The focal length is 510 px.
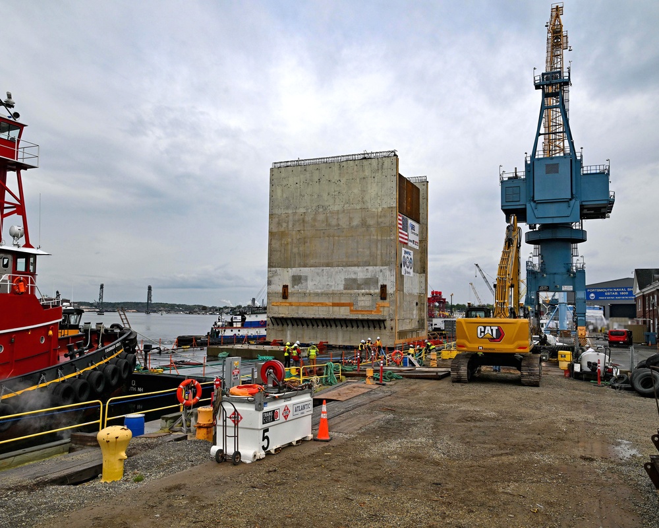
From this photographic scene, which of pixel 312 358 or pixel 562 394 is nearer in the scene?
pixel 562 394

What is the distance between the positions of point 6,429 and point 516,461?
12395 millimetres

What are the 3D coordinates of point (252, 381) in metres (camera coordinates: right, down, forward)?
(-2.01, 3.06, 13.23)

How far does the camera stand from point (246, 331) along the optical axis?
188ft

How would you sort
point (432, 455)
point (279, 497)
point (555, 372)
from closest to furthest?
point (279, 497) < point (432, 455) < point (555, 372)

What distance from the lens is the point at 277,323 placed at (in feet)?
147

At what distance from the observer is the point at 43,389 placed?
14.5 m

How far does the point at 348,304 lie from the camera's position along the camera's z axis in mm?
42156

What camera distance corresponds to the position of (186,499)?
716 cm

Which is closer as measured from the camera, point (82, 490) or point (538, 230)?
point (82, 490)

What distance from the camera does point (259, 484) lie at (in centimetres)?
781

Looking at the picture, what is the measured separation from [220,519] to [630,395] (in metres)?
16.6

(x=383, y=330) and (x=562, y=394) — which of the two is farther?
(x=383, y=330)

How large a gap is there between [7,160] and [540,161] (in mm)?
44450

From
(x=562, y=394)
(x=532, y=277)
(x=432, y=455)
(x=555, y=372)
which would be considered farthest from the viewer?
(x=532, y=277)

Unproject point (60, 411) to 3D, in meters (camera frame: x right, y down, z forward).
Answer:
(-7.93, 4.34, 14.98)

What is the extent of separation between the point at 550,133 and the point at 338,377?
1645 inches

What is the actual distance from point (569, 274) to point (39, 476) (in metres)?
49.8

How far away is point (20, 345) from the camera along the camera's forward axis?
1456 centimetres

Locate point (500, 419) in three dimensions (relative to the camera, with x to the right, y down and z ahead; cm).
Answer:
(435, 395, 1293)

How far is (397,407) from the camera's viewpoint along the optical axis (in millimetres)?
14531

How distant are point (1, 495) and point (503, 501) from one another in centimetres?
725

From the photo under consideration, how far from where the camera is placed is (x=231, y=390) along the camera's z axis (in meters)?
9.49
